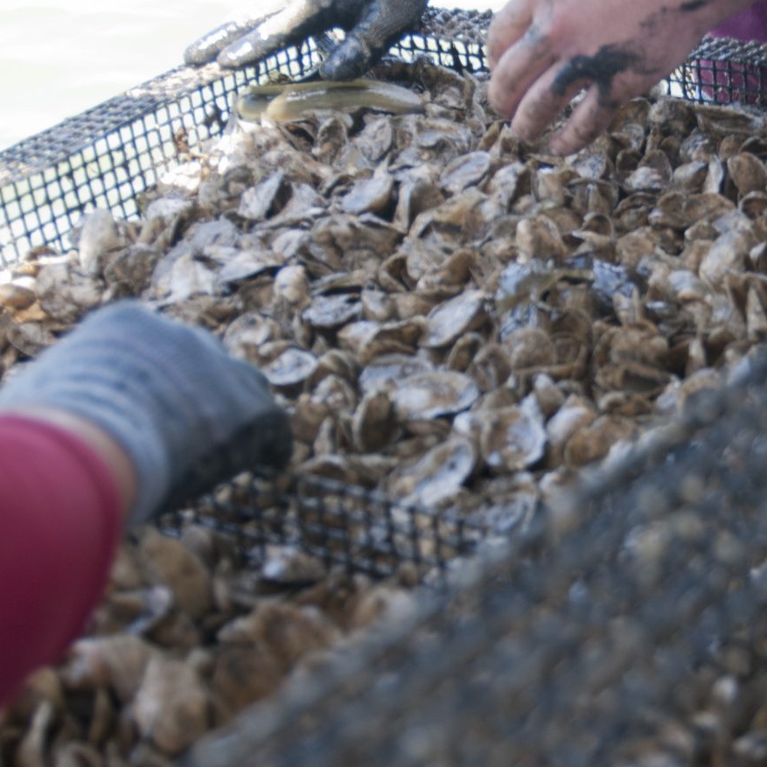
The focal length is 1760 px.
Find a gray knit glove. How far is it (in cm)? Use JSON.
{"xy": [156, 401], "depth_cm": 90.0}
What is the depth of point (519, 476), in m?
1.030
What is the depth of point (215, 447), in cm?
92.7
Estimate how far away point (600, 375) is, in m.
1.094
